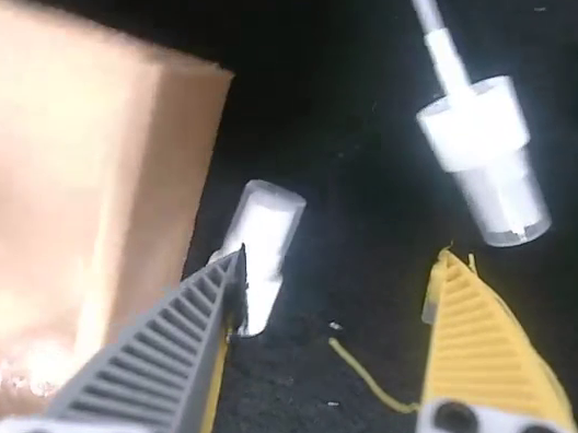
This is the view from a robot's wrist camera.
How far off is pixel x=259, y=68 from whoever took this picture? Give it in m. Maybe 0.155 m.
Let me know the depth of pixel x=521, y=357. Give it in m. That's 0.093 m.
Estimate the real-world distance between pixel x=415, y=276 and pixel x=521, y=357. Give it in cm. roughly 6.5 cm
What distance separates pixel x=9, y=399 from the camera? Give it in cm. 20.1 cm, roughly.
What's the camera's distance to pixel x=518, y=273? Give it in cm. It's about 15.1 cm away.
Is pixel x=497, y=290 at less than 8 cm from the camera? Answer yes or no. no
